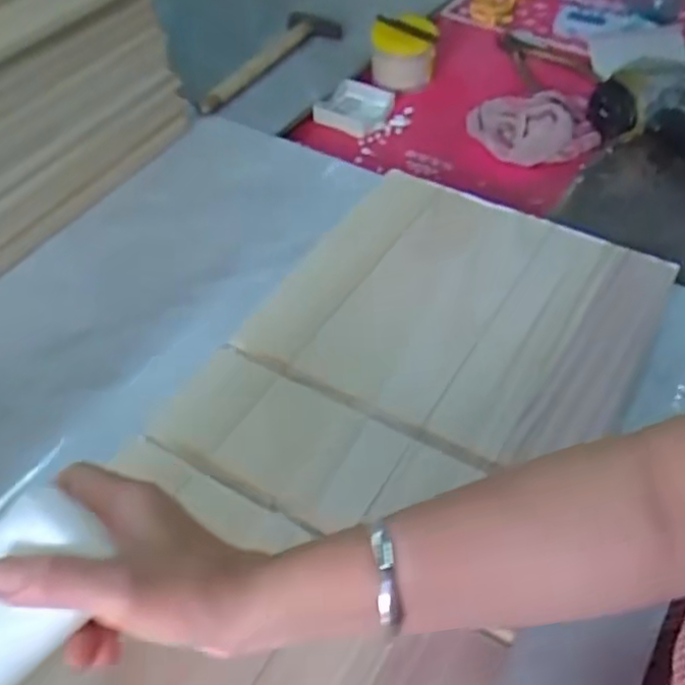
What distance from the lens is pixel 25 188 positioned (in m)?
0.628

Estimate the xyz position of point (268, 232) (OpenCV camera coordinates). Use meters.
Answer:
(-0.071, -0.105, 0.669)

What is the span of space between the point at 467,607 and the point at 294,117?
0.621 metres

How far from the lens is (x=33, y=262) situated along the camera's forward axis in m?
0.612

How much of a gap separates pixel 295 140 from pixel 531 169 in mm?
262

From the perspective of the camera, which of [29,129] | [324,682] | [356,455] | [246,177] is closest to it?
[324,682]

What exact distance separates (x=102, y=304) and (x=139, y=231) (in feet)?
0.336

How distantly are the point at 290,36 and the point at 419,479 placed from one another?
67.3 centimetres

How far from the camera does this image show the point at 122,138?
706 millimetres

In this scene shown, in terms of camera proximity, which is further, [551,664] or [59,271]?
[59,271]

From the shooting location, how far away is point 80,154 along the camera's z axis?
0.663 m

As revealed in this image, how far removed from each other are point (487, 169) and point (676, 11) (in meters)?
0.482

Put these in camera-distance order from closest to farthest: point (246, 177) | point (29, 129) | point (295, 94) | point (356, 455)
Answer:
1. point (356, 455)
2. point (29, 129)
3. point (246, 177)
4. point (295, 94)

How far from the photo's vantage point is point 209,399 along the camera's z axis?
527mm

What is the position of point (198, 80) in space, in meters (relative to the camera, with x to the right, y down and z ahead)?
(-0.227, -0.414, 1.112)

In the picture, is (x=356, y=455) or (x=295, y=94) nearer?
(x=356, y=455)

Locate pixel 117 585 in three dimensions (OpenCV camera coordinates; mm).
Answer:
(-98, 106, 307)

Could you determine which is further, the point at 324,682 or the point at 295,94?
the point at 295,94

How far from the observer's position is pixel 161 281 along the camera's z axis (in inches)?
24.28

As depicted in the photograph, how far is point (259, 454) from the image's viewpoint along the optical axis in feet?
1.612

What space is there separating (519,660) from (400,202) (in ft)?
1.389

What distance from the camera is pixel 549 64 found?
928 millimetres

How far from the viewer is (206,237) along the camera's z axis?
66.4 centimetres
